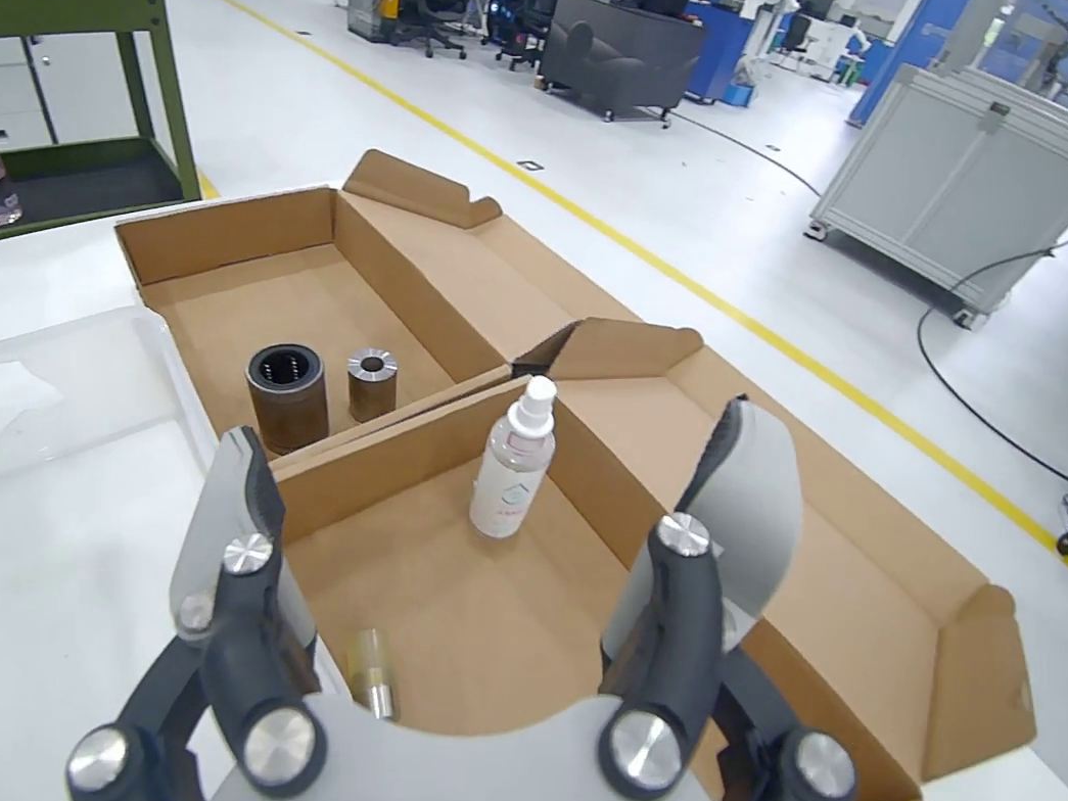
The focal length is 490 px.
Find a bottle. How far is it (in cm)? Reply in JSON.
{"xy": [522, 441], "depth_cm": 28.0}
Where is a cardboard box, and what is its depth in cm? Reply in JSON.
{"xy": [890, 644], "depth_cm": 31.2}
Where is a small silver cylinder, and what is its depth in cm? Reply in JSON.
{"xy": [372, 370], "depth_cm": 39.6}
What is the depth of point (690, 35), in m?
3.227
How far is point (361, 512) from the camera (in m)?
0.354
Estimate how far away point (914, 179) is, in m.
2.149
